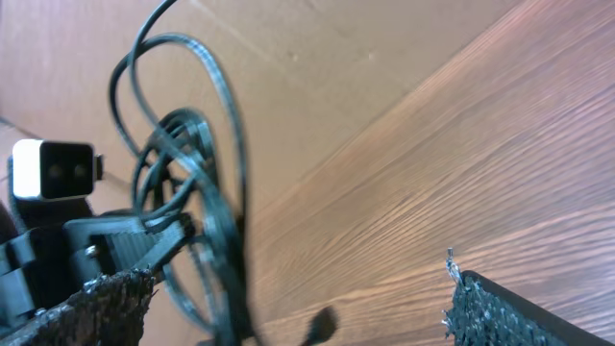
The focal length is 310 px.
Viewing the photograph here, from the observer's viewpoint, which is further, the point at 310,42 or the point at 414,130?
the point at 310,42

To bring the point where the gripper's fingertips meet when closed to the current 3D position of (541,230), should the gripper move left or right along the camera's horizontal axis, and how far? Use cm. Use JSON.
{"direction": "right", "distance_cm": 23.3}

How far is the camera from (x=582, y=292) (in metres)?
0.256

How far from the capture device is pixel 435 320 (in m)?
0.345

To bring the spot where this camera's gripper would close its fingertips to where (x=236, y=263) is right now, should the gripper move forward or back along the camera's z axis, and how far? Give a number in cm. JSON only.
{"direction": "forward", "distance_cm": 4.5}

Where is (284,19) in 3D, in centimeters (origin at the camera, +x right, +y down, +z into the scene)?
(-3.7, -28.0, 57.3)

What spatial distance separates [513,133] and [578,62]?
0.102 meters

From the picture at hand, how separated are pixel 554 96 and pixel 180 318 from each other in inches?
42.21

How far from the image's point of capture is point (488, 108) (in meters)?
0.439

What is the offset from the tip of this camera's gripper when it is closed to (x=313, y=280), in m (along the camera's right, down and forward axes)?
(0.016, 0.165, 0.478)

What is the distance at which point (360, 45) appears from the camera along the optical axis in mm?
586

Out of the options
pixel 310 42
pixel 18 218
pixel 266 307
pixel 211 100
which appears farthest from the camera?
pixel 211 100

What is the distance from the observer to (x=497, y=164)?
0.381 metres

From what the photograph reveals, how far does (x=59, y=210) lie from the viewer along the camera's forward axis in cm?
23.2

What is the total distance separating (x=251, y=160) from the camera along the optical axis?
0.844 m

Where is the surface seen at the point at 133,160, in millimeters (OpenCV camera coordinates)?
(-507, -33, 917)

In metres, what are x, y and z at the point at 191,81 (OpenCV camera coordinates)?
(-0.252, -0.201, 0.693)

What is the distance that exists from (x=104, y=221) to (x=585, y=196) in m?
0.405

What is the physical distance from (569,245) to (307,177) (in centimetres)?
59.7

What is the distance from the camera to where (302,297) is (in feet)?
1.881

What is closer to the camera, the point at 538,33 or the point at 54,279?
the point at 54,279

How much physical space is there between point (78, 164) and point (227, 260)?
174mm

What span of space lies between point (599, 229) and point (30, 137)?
1.269 meters

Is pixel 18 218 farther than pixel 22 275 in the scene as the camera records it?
Yes

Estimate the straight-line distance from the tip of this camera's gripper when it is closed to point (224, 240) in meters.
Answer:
0.057

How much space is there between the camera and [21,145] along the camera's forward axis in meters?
0.213

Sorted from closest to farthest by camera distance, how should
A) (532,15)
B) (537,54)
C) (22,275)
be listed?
(22,275), (537,54), (532,15)
